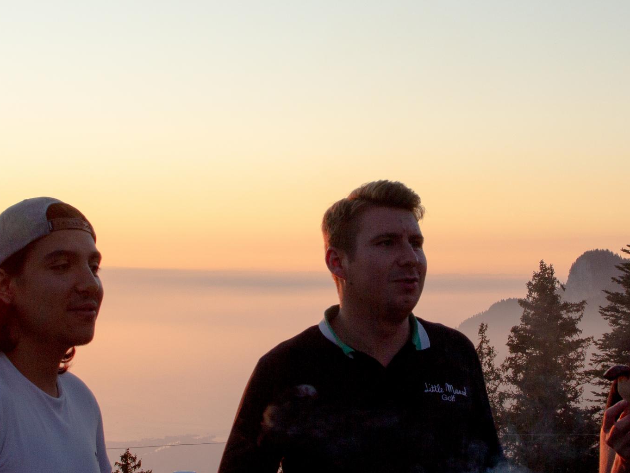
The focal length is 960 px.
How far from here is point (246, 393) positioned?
3927 mm

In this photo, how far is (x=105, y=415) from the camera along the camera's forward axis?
3.62 m

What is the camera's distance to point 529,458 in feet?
118

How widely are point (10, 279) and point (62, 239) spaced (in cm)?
21

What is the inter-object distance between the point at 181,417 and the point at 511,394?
18997 mm

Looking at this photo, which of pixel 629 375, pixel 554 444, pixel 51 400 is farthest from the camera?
pixel 554 444

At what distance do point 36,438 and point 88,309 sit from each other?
46 cm

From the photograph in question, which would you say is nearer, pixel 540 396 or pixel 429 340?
pixel 429 340

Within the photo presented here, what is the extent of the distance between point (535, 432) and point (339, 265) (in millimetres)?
33579

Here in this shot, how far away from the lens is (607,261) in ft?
119

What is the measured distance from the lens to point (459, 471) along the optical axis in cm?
387

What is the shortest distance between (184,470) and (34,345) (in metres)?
1.14

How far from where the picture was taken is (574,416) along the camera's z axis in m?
34.7

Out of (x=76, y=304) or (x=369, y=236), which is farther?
(x=369, y=236)

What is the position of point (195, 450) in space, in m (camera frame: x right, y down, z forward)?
(-1.31, 2.36, 10.64)

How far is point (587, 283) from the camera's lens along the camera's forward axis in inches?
2260

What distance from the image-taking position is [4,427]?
2.84 metres

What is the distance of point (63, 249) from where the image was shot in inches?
125

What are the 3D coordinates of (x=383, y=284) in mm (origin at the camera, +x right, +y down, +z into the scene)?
(283, 199, 3960)

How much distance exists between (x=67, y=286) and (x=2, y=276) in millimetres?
218

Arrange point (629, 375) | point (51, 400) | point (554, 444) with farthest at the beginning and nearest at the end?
point (554, 444) → point (629, 375) → point (51, 400)

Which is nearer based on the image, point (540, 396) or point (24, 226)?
point (24, 226)

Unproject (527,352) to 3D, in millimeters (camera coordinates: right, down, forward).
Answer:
(8337, 4567, 37457)
